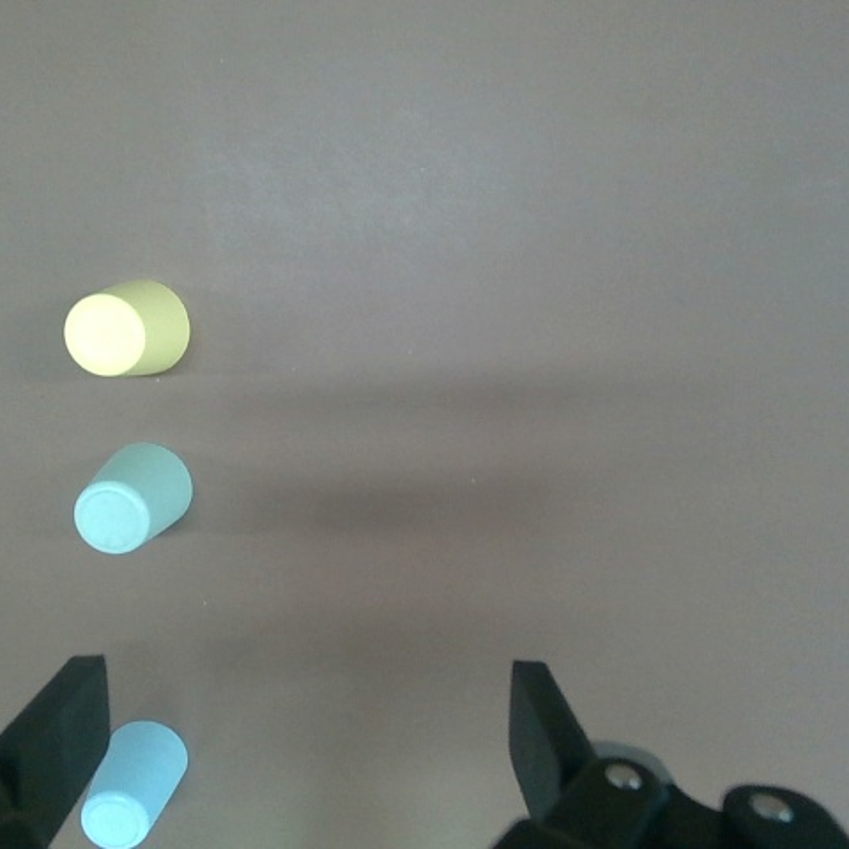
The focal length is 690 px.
**The blue cup near 138,494 narrower than 10 centimeters? Reply YES or NO.**
YES

**Is the 15 centimeters opening of the gripper wide enough for the yellow cup near 131,328? Reply YES or NO.**
YES

**In the image, going from the yellow cup near 131,328 to the blue cup near 138,494, is the direction up or down?**
Down

